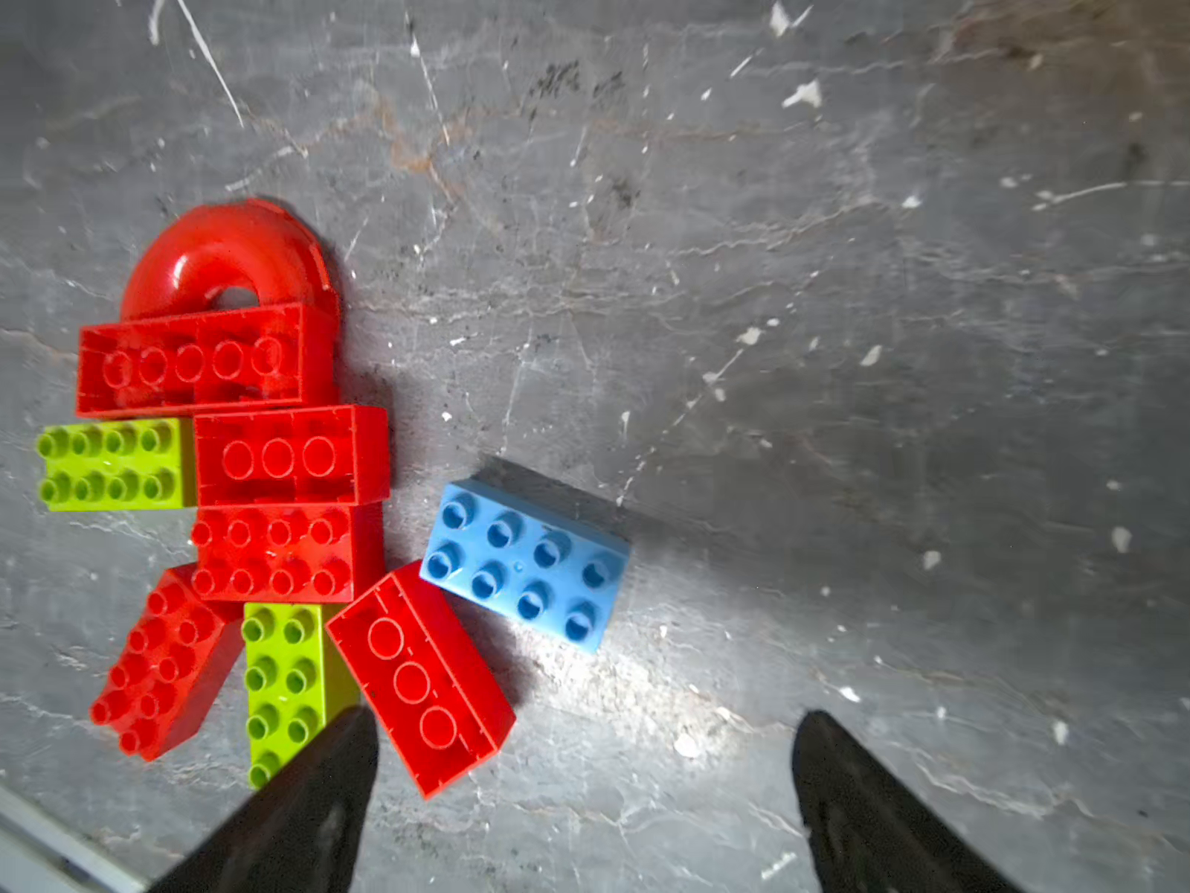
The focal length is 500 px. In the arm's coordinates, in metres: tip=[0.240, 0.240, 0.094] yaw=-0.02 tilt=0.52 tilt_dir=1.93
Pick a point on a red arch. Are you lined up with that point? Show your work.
Red arch: at (233, 246)
Going straight down, the gripper lands at: (628, 607)
Offset right in the picture ≈ -0.144 m
Offset up in the picture ≈ 0.121 m
Picture right, in the arm's axes = (cos(yaw), sin(yaw)) = (cos(-0.02), sin(-0.02)) = (1.000, -0.020)
Picture up, in the arm's axes = (-sin(yaw), cos(yaw)) = (0.020, 1.000)
Move = offset right · picture right + offset up · picture up = -0.144 · (1.000, -0.020) + 0.121 · (0.020, 1.000) = (-0.142, 0.124) m
Goal = tip + move = (0.240, 0.240) + (-0.142, 0.124) = (0.098, 0.364) m
Length of the move = √((-0.142)² + 0.124²) = 0.189 m
Lined up (within 0.02 m)? 0.189 ≥ 0.02, so no
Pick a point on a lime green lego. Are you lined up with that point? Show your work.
Lime green lego: at (114, 463)
Going straight down, the gripper lands at: (628, 607)
Offset right in the picture ≈ -0.194 m
Offset up in the picture ≈ 0.046 m
Picture right, in the arm's axes = (cos(yaw), sin(yaw)) = (cos(-0.02), sin(-0.02)) = (1.000, -0.020)
Picture up, in the arm's axes = (-sin(yaw), cos(yaw)) = (0.020, 1.000)
Move = offset right · picture right + offset up · picture up = -0.194 · (1.000, -0.020) + 0.046 · (0.020, 1.000) = (-0.193, 0.050) m
Goal = tip + move = (0.240, 0.240) + (-0.193, 0.050) = (0.047, 0.290) m
Length of the move = √((-0.193)² + 0.050²) = 0.199 m
Lined up (within 0.02 m)? 0.199 ≥ 0.02, so no
